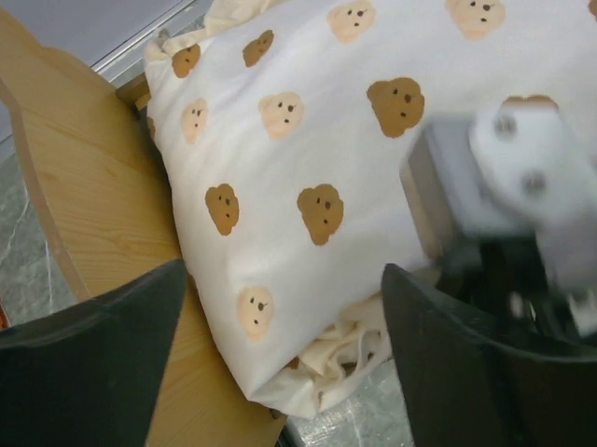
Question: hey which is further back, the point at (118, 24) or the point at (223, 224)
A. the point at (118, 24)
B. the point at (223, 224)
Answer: A

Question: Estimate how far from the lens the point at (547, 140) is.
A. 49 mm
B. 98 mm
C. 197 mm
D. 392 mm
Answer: B

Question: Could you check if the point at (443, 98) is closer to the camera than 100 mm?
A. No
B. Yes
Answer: A

